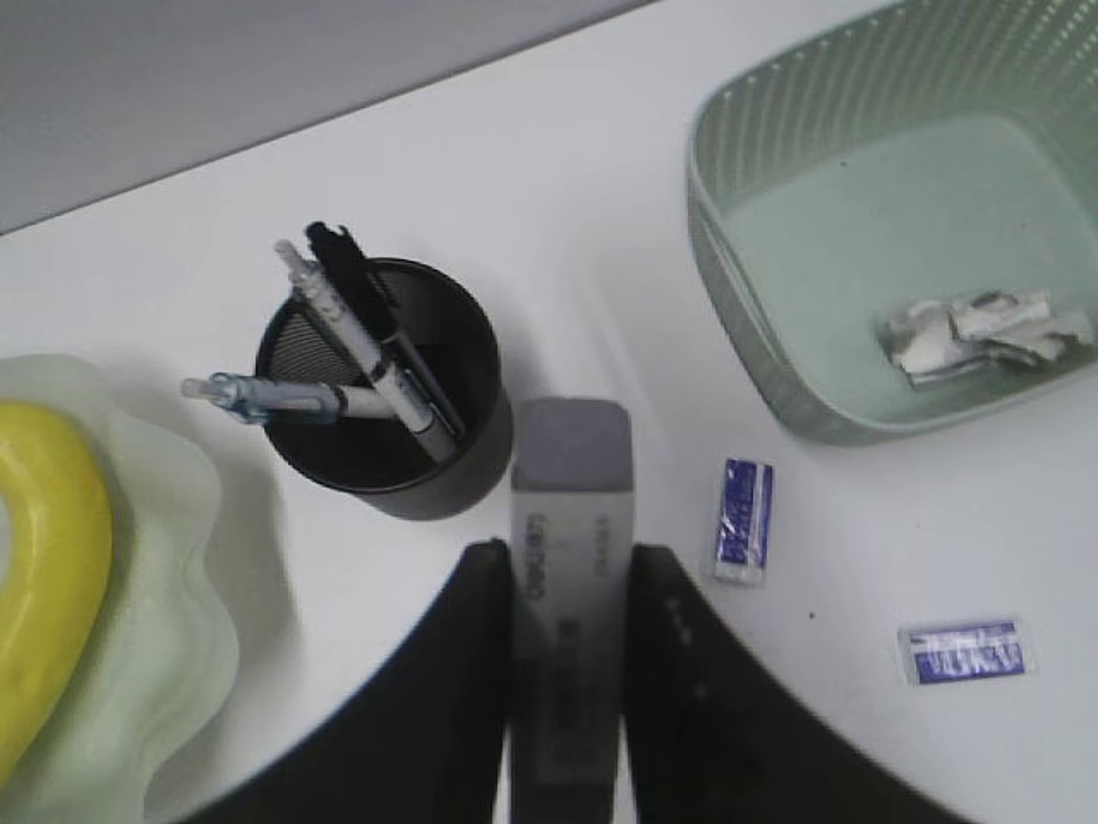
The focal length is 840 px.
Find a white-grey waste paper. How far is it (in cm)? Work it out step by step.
Pixel: (939, 342)
Opposite edges: (980, 294), (991, 362)
Size in the image = sqrt((991 - 980)**2 + (362 - 294)**2) = 69 px
True size ~ 3.0 cm
Depth = focal length * true size / size in the image = 840 * 3.0 / 69 = 36.5 cm
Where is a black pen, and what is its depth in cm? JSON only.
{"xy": [349, 266], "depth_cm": 29.0}
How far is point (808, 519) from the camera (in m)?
0.366
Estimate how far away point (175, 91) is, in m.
0.375
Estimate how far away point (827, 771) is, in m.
0.067
